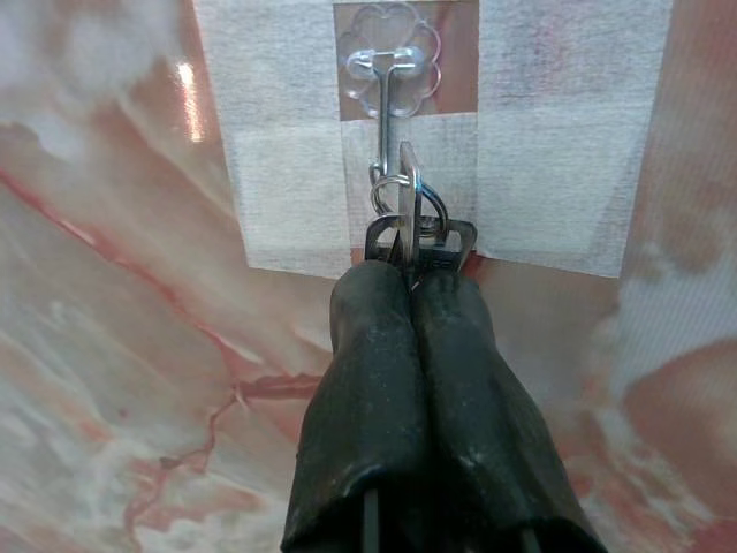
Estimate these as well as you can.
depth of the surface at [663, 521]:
157 millimetres
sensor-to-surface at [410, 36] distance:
100 millimetres
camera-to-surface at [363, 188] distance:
118 millimetres
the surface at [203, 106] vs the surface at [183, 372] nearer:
The surface at [203, 106]
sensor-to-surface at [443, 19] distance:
96 millimetres
